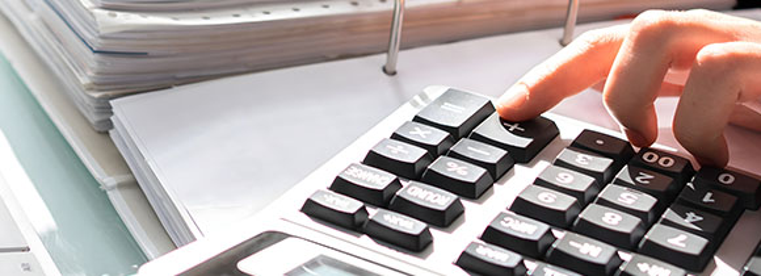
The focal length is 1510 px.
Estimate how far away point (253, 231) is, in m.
0.392
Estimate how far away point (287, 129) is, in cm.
48.4
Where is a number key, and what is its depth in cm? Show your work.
Pixel: (546, 205)
Edge pixels: (514, 200), (577, 213)
Size in pixels = √((577 − 514)² + (213 − 200)²) = 64 px
Actual size ≈ 1.7 cm
Depth = focal length × actual size ÷ size in pixels = 1510 × 1.7 ÷ 64 = 40.1 cm
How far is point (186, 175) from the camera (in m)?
0.456
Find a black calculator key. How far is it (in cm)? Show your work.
Pixel: (517, 136)
Edge pixels: (471, 133), (554, 137)
Size in pixels = √((554 − 471)² + (137 − 133)²) = 83 px
Actual size ≈ 2.4 cm
Depth = focal length × actual size ÷ size in pixels = 1510 × 2.4 ÷ 83 = 43.7 cm
